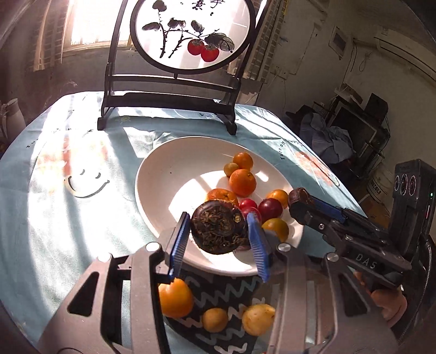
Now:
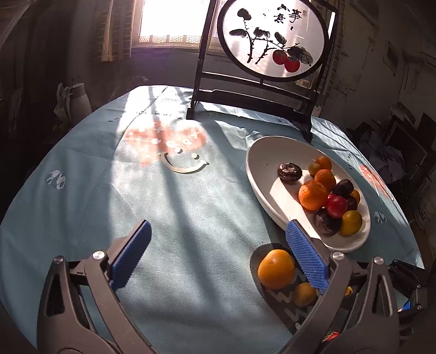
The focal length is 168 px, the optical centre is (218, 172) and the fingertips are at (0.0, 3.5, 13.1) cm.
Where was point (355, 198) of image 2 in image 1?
[279, 201]
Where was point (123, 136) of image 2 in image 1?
[35, 163]
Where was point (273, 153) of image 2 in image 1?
[180, 158]
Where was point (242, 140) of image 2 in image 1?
[148, 147]
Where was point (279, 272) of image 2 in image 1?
[176, 302]
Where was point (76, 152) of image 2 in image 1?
[2, 187]
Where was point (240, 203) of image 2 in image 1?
[136, 225]
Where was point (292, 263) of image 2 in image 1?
[187, 293]
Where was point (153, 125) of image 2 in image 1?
[62, 145]
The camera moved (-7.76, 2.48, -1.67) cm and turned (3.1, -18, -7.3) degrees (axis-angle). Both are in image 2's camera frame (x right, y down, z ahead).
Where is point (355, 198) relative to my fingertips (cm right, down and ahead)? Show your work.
Same point in image 1: (279, 201)
Lens distortion: too large to triangulate
Depth by eye: about 21.0 cm
Right of the camera: about 23.2 cm
Down from the camera: about 4.3 cm
From the fingertips = (right, down, depth) - fingertips = (23.2, 4.3, 21.0) - (0.0, 3.5, 13.1) = (23.2, 0.8, 7.9) cm
Would closing now pinch that exact spot? no
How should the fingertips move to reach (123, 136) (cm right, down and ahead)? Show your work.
Same point in image 1: (35, 163)
Lens distortion: too large to triangulate
Depth by eye: about 26.6 cm
Right of the camera: about -17.3 cm
Down from the camera: about -6.6 cm
From the fingertips = (right, down, depth) - fingertips = (-17.3, -6.6, 26.6) - (0.0, 3.5, 13.1) = (-17.3, -10.1, 13.5) cm
Would closing now pinch that exact spot? no
